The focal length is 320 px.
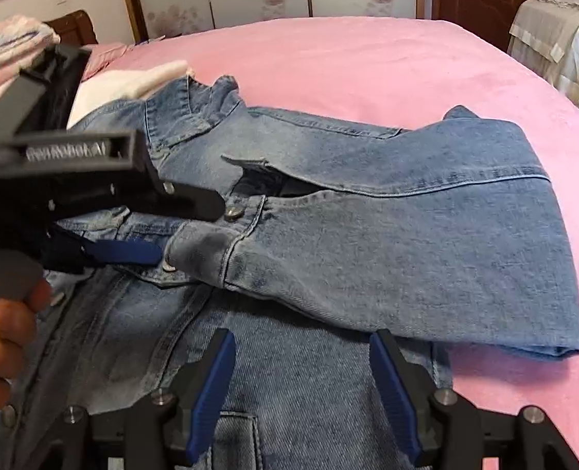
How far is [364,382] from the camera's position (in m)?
0.137

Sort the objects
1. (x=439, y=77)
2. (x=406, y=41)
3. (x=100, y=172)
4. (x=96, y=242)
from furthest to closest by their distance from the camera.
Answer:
(x=406, y=41)
(x=439, y=77)
(x=96, y=242)
(x=100, y=172)

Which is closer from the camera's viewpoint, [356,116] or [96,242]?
[96,242]

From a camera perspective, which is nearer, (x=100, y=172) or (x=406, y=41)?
(x=100, y=172)

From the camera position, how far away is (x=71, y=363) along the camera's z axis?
16.0cm

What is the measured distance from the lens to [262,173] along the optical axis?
26.0 centimetres

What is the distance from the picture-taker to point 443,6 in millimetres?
1789

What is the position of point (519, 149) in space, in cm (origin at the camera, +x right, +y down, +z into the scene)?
(17.8, -7.0, 19.3)

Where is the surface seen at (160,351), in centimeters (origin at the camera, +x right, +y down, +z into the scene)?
(-7.4, 6.5, 16.0)

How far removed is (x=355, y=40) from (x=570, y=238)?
0.749 meters

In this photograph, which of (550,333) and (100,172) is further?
(550,333)

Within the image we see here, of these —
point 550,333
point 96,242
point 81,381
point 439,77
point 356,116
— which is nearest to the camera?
point 550,333

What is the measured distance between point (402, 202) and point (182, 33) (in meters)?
2.401

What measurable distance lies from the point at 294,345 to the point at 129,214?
206 millimetres

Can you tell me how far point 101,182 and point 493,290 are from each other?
0.644 ft

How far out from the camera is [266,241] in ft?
0.697

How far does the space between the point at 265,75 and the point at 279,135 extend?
25.6 centimetres

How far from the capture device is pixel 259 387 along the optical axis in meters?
0.141

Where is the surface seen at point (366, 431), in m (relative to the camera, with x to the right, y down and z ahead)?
(0.034, 0.089, 0.120)

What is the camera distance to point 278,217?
228 millimetres

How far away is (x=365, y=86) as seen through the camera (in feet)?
1.389

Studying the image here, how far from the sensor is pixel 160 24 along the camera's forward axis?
6.079 ft

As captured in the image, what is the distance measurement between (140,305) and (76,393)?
75 mm
